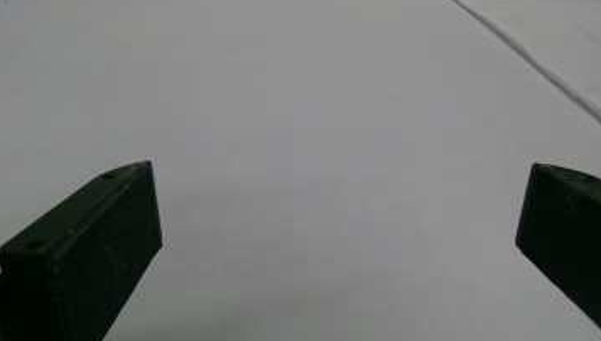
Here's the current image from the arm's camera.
Judging by depth only, is point (590, 90) nearer to the viewer than point (341, 119)? (yes/no)
Answer:
No.
Compare point (257, 161) with point (86, 36): which one is closer to the camera? Answer in a sentence.
Answer:
The closer one is point (257, 161).
How much distance separates the camera from point (10, 43)? Answer in millimeters. Answer in a sentence.
Answer:
I'd estimate 238 mm.
What's the distance from my viewpoint to point (311, 29)? Answer in millimeters. Tell me briefly.
Answer:
315 mm or so.
distance from camera to point (297, 5)? Answer in millimeters. Tell me briefly.
Answer:
About 344 mm from the camera.
